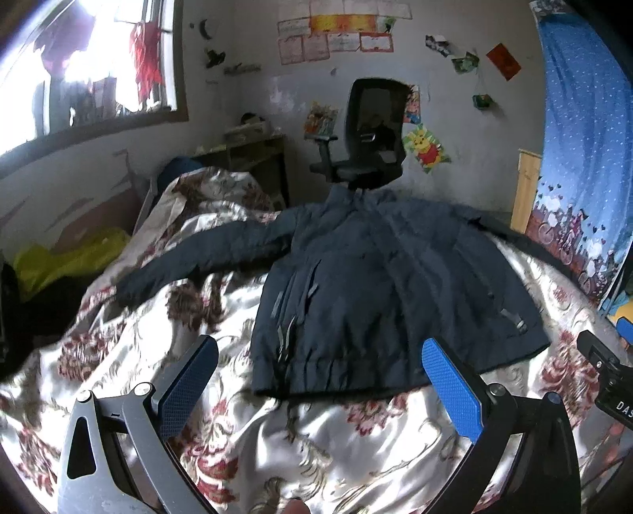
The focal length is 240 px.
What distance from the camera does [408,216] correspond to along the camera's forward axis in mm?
604

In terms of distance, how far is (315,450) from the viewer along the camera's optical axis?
0.214 metres

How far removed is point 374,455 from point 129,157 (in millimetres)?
1247

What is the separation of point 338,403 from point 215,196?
0.713 m

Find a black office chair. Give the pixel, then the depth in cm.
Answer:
[368, 135], 107.5 cm

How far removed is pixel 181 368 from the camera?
0.077 meters

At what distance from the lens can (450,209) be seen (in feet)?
1.801

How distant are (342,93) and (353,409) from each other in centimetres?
208.5

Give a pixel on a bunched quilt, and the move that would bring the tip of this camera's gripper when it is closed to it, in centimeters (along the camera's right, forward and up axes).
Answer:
(206, 206), offset (-37.4, 60.5, 23.8)

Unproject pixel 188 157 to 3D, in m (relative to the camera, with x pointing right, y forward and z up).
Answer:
(-0.575, 0.891, 0.487)

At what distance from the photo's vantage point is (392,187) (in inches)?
78.38

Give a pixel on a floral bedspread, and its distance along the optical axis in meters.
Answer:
(317, 435), 0.234 meters

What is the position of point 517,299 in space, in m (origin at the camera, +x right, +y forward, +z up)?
(0.369, 0.332, -0.060)

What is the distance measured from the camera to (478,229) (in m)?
0.493

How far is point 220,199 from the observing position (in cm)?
73.5

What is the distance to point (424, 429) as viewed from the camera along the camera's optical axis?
8.72 inches

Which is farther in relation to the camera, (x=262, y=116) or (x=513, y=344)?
(x=262, y=116)

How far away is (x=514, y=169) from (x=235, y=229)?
251.8 cm

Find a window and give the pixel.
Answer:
[79,71]

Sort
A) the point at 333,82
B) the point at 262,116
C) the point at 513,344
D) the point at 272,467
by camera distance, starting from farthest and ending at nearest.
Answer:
the point at 262,116 → the point at 333,82 → the point at 513,344 → the point at 272,467

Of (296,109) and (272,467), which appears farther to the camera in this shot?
(296,109)

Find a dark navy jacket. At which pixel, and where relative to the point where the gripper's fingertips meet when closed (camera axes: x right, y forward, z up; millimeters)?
[376,285], offset (88, 225, 7)
